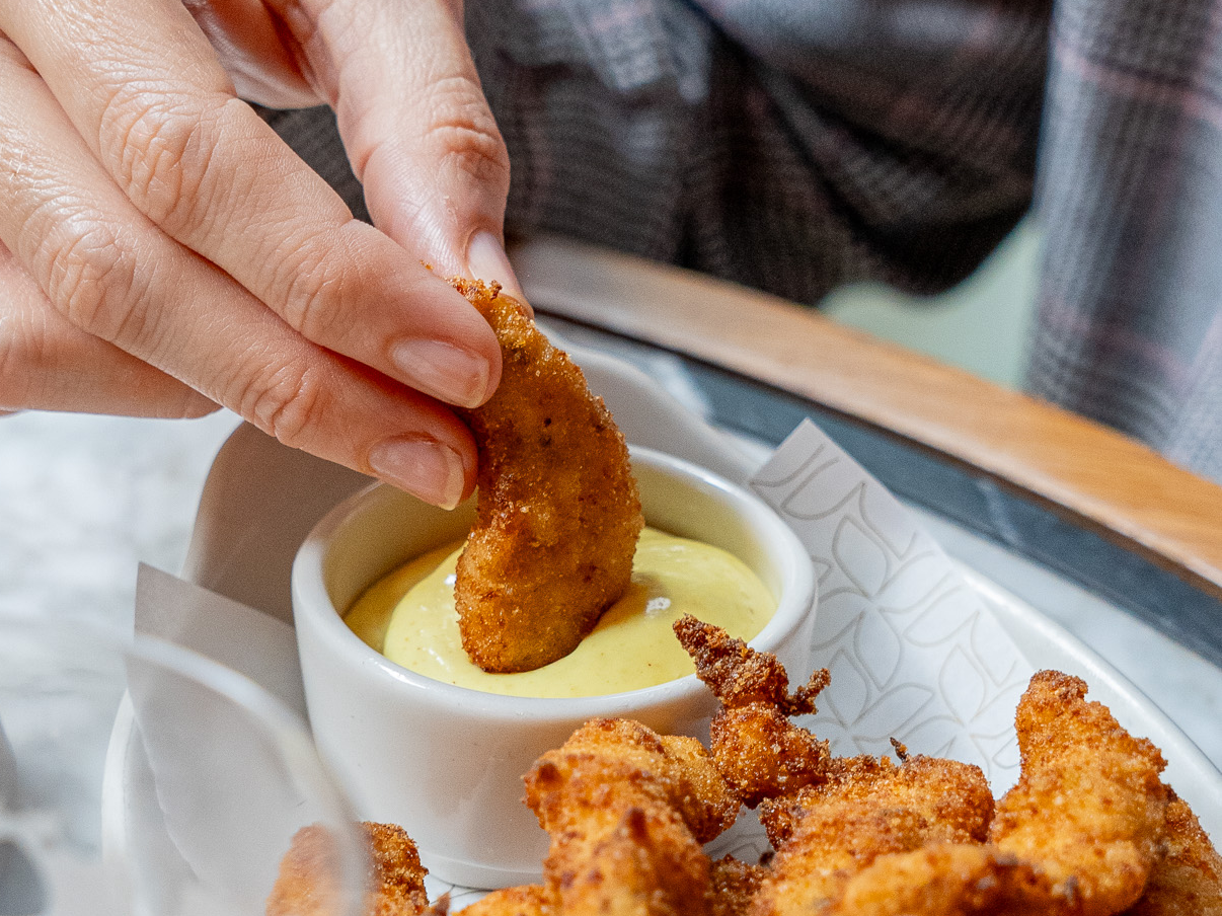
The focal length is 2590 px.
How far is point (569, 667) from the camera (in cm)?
37.3
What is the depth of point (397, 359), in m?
0.365
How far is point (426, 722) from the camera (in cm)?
35.3
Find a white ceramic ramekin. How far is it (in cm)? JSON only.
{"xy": [476, 731], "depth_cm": 35.0}
